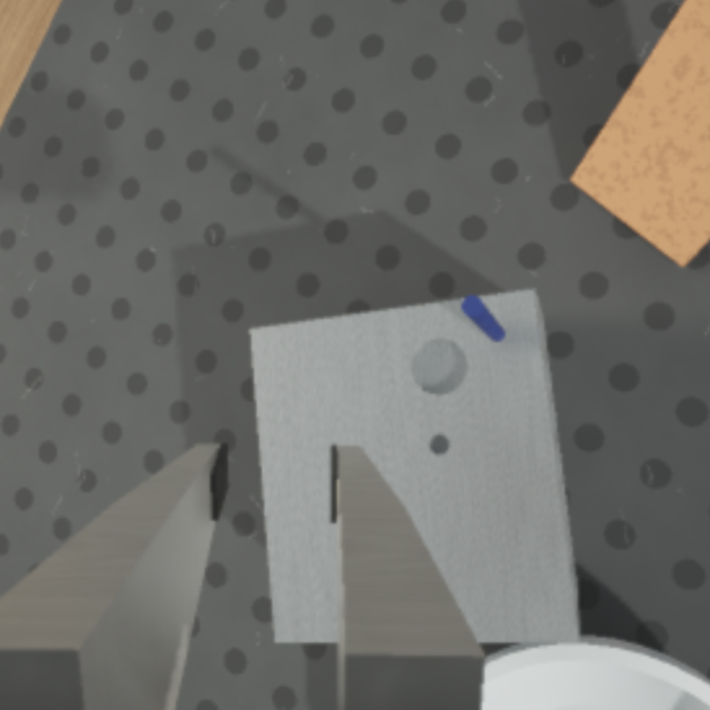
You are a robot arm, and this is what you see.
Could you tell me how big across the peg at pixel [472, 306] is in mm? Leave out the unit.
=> 5
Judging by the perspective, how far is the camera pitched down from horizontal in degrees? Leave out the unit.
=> 74
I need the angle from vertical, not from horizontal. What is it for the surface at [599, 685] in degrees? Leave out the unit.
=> 55
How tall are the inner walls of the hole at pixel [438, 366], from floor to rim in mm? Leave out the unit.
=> 5
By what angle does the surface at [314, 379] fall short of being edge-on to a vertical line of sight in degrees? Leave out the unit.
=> 90
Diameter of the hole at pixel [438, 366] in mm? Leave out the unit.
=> 18
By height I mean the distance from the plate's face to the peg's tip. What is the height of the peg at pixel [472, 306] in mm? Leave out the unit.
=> 62
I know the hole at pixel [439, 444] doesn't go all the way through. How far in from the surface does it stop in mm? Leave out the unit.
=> 7
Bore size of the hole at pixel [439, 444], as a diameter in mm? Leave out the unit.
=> 6
